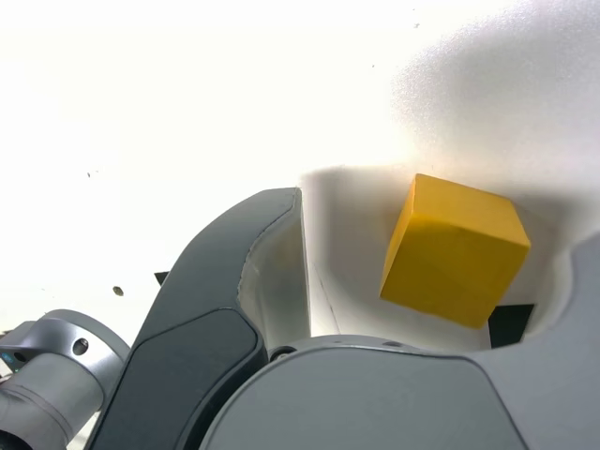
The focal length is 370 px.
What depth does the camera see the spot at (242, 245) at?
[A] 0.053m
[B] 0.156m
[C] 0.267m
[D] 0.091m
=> [D]
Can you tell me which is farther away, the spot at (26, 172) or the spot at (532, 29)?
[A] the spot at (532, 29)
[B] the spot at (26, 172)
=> [B]
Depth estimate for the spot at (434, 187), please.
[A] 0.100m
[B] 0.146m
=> [B]
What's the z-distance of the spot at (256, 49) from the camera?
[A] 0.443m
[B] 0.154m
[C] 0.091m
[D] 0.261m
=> [B]
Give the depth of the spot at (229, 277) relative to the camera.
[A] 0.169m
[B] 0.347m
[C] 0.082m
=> [C]
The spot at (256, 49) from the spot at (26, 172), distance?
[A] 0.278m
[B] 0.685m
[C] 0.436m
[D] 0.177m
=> [D]
